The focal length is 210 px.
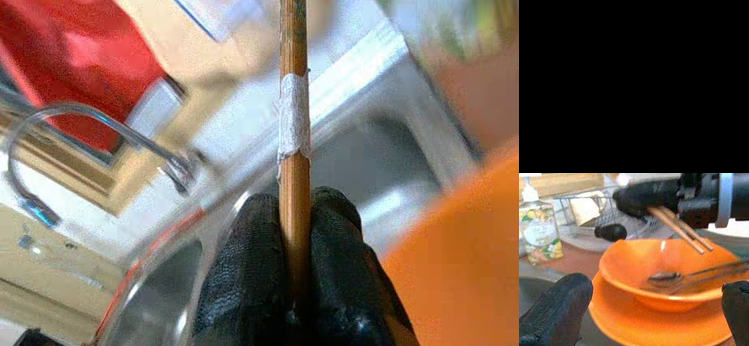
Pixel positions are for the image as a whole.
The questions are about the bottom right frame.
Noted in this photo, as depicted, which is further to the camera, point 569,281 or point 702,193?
point 702,193

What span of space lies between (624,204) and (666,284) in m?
0.15

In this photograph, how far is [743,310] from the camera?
7.9cm

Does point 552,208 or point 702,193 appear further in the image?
point 552,208

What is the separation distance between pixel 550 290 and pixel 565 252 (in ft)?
1.55

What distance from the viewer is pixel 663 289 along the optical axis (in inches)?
12.02

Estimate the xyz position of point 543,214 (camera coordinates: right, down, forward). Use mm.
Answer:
(-190, -93, 445)

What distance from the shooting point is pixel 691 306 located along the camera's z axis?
0.24 m

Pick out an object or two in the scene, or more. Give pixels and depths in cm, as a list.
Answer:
- orange bowl (671, 273): 33.8 cm

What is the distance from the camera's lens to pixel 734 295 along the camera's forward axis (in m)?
0.09

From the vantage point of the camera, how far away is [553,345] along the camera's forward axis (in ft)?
0.20

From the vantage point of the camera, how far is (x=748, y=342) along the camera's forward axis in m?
0.08

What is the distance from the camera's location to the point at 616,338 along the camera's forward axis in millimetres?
204

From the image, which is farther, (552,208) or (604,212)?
(604,212)

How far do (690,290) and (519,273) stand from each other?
332mm

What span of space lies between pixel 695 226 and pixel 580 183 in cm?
59.4

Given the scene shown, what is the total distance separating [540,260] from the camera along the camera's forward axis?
0.47 metres

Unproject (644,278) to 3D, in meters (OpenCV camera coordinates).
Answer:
(0.017, 0.031, 0.333)
